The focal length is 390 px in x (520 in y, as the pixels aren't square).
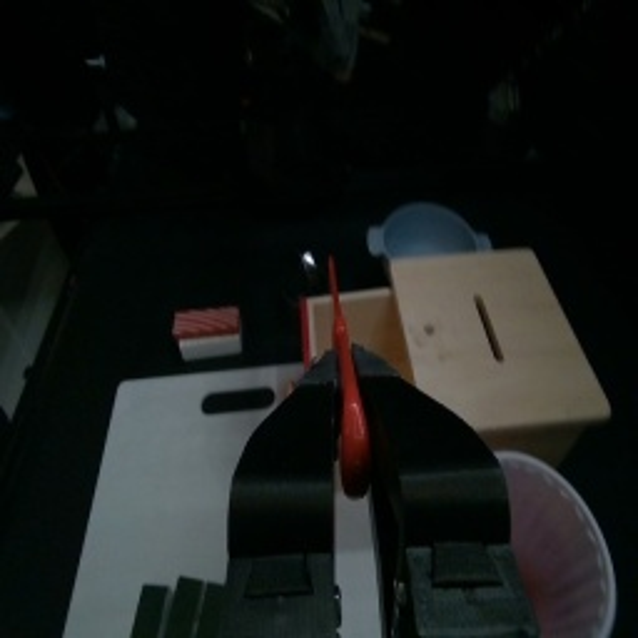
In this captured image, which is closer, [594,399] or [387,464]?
[387,464]

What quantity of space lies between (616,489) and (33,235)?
140.0cm

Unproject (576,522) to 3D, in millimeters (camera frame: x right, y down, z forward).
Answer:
(185, 109, 279)

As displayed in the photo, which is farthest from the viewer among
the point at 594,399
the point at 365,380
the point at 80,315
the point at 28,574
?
the point at 80,315

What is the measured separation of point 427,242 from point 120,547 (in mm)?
463

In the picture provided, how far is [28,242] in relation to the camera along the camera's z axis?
111.3 centimetres

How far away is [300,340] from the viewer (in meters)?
0.492

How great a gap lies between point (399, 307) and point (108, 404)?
1.107 feet

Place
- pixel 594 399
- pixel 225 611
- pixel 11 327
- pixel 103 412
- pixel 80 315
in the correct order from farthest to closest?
pixel 11 327 > pixel 80 315 > pixel 103 412 > pixel 594 399 > pixel 225 611

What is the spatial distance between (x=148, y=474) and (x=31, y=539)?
109mm

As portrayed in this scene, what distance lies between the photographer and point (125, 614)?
335 mm

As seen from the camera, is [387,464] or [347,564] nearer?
[387,464]

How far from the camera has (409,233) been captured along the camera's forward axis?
1.829 ft

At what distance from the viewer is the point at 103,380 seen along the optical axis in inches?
18.16

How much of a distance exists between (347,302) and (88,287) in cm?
38.2

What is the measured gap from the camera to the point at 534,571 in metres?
0.314

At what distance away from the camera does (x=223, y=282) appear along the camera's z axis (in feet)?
1.788

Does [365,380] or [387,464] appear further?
[365,380]

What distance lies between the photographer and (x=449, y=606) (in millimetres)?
66

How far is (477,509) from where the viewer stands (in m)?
0.071

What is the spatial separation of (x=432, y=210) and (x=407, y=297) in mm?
213

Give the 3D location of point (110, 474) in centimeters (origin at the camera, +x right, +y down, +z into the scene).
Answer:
(-21.8, 12.0, 40.0)

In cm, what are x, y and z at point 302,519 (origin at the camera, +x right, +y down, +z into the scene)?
(-0.3, 2.7, 7.1)
